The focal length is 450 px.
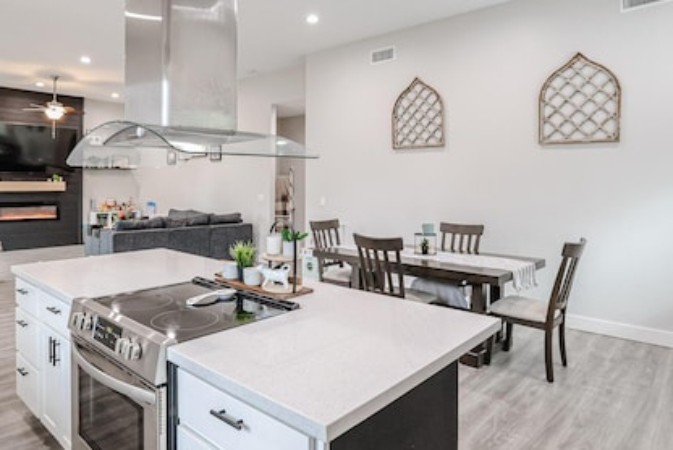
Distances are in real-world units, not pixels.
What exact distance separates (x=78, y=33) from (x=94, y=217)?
503 centimetres

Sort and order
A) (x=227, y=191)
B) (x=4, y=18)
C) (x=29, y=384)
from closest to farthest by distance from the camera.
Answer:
(x=29, y=384)
(x=4, y=18)
(x=227, y=191)

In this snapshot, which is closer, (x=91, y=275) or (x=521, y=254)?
(x=91, y=275)

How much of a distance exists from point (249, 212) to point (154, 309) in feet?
20.0

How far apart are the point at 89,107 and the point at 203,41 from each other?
946 centimetres

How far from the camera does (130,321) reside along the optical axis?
1.53 m

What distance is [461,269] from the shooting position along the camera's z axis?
3548 mm

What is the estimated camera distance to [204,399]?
128cm

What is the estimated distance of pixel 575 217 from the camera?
14.5ft

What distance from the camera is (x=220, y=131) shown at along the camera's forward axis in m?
1.71

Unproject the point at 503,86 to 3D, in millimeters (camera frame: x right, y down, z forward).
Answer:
(1719, -1455, 4710)

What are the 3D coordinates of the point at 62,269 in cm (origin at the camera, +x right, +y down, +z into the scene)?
(-155, 25, 242)

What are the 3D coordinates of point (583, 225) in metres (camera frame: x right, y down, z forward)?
(2.26, -0.01, 4.38)

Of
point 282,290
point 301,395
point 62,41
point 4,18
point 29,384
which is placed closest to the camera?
point 301,395

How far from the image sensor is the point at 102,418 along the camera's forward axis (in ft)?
5.50

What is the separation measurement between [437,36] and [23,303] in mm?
4745

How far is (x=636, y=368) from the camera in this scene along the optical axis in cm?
362

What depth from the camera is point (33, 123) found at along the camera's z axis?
8.41 meters

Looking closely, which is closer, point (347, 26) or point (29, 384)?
point (29, 384)

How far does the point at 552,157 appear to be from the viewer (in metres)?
4.49

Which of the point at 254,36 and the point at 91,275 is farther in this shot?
the point at 254,36

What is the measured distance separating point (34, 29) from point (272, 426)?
6.10 meters

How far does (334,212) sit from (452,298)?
2770 mm
